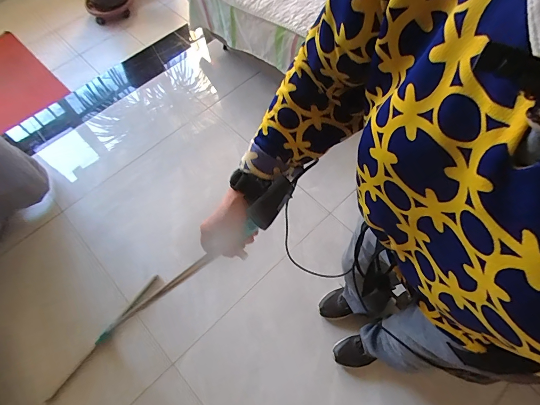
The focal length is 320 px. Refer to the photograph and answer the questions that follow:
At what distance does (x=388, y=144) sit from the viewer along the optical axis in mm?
245

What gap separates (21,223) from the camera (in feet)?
4.462

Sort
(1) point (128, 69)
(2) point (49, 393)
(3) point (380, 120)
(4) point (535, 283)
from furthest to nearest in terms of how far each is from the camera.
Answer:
(1) point (128, 69) → (2) point (49, 393) → (3) point (380, 120) → (4) point (535, 283)

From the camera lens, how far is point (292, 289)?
48.15 inches

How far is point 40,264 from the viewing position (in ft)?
4.249

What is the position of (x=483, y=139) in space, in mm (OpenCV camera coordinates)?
(113, -33, 172)

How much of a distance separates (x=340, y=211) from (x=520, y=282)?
45.35 inches

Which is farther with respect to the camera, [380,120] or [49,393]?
[49,393]

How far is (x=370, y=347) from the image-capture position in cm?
99.1

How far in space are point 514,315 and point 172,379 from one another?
45.02 inches

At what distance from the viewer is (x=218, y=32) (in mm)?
1628

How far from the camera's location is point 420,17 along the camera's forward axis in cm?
20.3

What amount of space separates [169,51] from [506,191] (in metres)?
2.201

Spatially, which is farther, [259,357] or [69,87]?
[69,87]

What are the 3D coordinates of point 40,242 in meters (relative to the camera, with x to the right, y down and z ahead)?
(-0.939, 0.165, 1.325)

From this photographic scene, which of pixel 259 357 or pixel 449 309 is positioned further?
pixel 259 357

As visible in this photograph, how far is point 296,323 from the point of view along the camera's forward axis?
1.196 m

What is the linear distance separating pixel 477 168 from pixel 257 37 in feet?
4.626

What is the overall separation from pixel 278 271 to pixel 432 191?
1041 mm

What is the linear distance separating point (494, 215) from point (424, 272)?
0.125 metres

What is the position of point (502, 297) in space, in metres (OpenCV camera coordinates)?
(0.143, 0.059, 0.199)

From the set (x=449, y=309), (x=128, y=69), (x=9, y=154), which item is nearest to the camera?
(x=449, y=309)

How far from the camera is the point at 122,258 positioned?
1.258 metres
